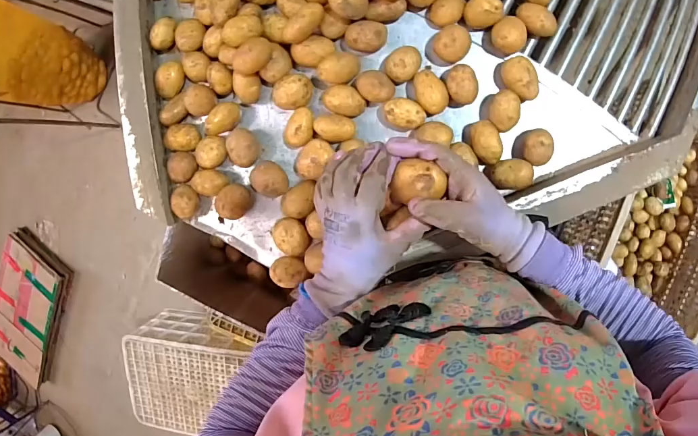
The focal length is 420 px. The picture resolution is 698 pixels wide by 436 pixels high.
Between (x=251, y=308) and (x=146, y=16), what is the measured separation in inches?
24.34

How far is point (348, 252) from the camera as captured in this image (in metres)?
0.383

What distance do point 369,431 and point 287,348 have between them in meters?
0.179

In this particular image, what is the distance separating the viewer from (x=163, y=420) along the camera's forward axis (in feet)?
4.066

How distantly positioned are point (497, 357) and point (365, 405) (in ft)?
0.307

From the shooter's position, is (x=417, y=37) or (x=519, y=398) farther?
(x=417, y=37)

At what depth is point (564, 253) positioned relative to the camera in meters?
0.356

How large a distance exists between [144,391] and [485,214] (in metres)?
1.354

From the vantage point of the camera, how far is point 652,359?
278 millimetres

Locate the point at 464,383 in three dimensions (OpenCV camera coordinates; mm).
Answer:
(69, 95, 222)

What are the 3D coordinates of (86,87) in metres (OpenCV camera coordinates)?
(-1.025, -0.567, 1.354)

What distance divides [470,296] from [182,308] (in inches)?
56.51

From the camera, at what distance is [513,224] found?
368mm

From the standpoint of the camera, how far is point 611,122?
50.9 cm

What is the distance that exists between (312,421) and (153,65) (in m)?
0.575

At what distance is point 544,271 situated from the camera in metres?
0.362

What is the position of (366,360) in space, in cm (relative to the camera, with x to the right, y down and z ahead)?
(1.3, 10.0, 28.1)

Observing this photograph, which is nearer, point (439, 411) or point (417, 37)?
point (439, 411)

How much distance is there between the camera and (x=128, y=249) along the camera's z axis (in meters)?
1.491

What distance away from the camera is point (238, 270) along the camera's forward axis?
3.274 ft
